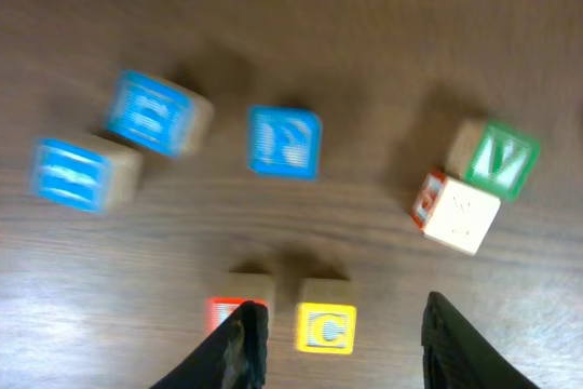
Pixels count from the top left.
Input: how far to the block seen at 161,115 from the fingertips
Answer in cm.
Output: 12.8 centimetres.
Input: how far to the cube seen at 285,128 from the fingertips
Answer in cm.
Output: 9.9 centimetres.
